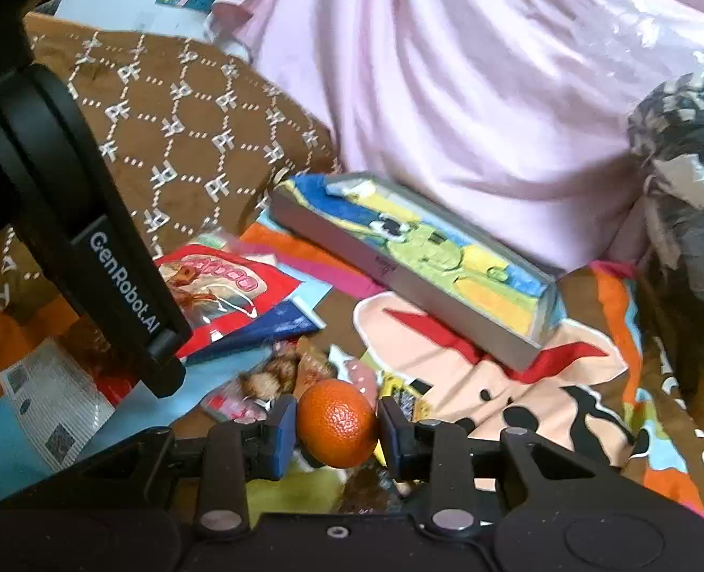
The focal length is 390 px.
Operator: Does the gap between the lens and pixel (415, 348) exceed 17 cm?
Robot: Yep.
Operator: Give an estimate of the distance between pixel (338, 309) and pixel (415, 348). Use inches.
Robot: Approximately 3.3 in.
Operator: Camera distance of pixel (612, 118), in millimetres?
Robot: Approximately 555 mm.
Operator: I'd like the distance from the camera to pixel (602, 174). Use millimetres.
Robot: Approximately 583 mm.
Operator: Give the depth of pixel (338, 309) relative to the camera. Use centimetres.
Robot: Approximately 38.0 cm.
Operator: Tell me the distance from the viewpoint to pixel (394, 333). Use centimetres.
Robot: Approximately 38.3 cm.
